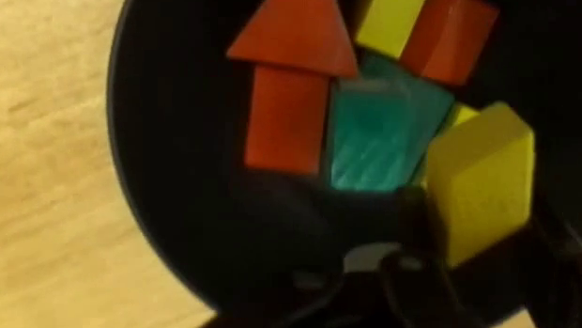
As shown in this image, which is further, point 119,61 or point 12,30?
point 12,30

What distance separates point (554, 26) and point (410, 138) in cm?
6.5

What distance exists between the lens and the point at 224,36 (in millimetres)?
261

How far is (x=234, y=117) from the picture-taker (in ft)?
0.899

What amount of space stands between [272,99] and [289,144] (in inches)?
0.67

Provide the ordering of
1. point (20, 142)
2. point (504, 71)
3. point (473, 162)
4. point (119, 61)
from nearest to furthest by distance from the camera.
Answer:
point (473, 162)
point (119, 61)
point (504, 71)
point (20, 142)

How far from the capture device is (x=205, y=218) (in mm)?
253

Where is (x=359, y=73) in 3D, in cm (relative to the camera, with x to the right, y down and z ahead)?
(2.4, -3.1, 23.9)

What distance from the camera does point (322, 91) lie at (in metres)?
0.239

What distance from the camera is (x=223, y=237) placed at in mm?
257

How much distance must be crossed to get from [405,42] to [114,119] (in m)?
0.105

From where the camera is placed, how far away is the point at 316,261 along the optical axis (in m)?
0.278

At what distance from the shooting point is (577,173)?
9.42 inches

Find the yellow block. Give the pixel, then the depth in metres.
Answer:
(489, 183), 0.133 metres

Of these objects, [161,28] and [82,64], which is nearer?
[161,28]

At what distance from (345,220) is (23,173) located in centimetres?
13.2

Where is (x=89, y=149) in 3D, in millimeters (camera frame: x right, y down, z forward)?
(-81, -6, 289)

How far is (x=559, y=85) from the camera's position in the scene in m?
0.246
